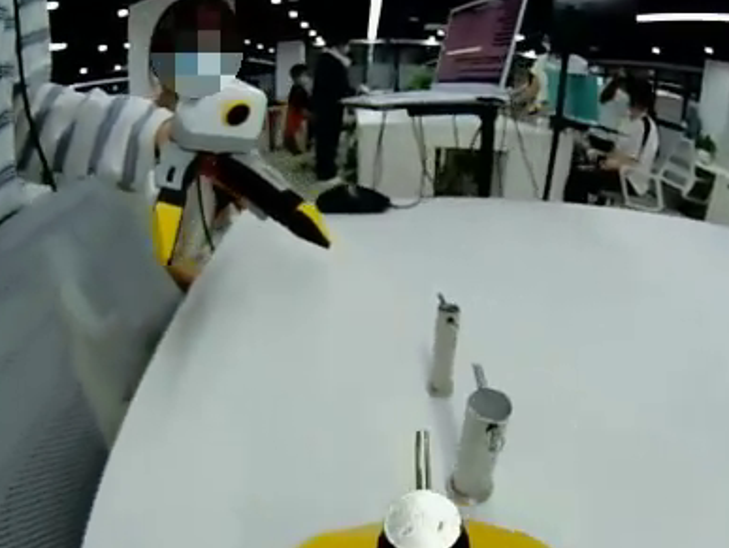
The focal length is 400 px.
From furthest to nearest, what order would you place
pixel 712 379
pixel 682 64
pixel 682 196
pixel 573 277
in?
pixel 682 64, pixel 682 196, pixel 573 277, pixel 712 379

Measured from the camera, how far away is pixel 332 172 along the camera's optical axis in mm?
3841

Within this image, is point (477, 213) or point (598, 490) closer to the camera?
point (598, 490)

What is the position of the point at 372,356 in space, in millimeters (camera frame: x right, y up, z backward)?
(5, -60, -286)

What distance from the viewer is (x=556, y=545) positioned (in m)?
0.143

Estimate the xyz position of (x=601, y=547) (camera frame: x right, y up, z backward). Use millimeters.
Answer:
(116, -131, -136)

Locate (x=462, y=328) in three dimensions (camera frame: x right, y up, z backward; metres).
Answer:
(0.079, -0.043, -0.315)

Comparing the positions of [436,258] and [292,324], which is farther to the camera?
[436,258]

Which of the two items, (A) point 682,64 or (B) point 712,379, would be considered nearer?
(B) point 712,379

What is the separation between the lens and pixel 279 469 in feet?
0.652

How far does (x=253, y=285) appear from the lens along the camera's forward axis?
0.397 metres

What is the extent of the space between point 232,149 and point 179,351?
0.182 metres

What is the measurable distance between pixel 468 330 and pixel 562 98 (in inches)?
72.40

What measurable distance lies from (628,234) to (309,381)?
549 mm

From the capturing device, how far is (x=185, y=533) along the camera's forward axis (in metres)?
0.159

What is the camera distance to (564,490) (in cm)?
17.2

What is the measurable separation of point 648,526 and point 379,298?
28.2cm

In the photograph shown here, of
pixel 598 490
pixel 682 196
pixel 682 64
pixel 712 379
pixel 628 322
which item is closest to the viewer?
pixel 598 490

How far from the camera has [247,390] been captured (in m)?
0.258

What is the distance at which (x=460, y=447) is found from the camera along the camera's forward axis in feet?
0.554

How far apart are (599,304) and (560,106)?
5.704ft

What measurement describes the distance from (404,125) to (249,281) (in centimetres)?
173.1

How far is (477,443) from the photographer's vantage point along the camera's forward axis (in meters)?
0.154
